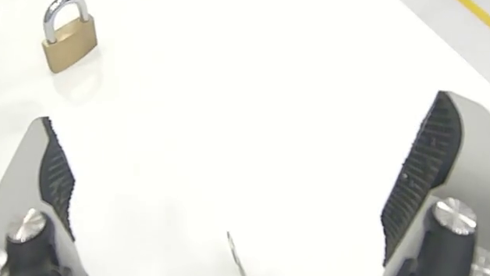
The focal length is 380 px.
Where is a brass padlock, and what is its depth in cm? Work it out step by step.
Position in the image: (74, 40)
Endpoints: (51, 1), (79, 59)
Size in pixels = √((79 - 51)² + (59 - 1)²) = 64 px
Real size ≈ 5.1 cm
Depth = focal length × real size / size in pixels = 380 × 5.1 / 64 = 30.3 cm
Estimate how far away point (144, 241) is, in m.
0.24
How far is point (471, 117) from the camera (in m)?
0.09
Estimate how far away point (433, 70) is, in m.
0.38
